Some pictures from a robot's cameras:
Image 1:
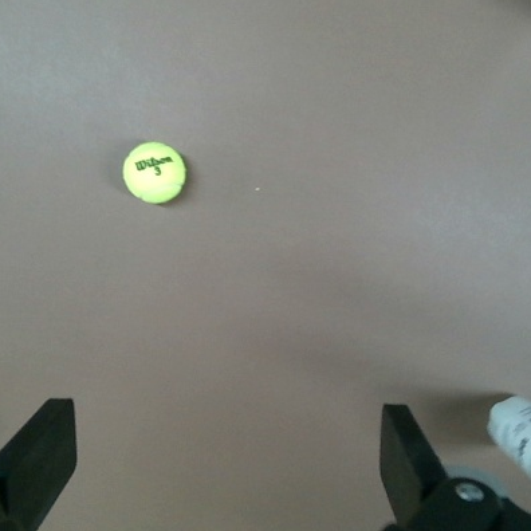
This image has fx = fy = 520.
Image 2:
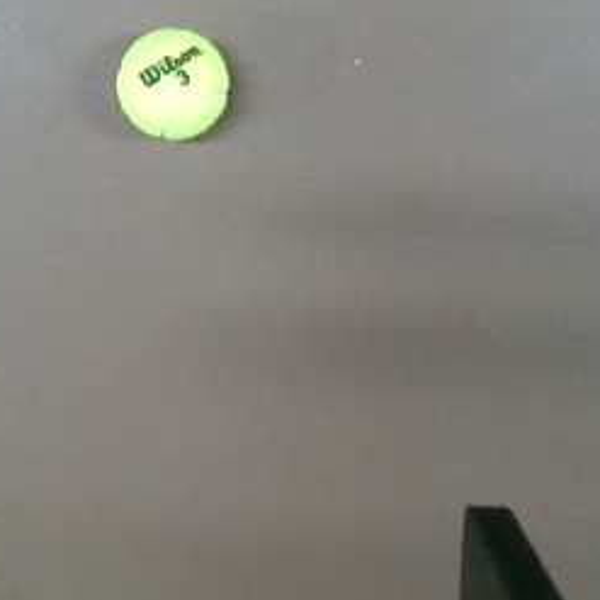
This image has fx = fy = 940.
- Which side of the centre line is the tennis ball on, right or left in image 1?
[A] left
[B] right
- A
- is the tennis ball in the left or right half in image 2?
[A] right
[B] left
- B
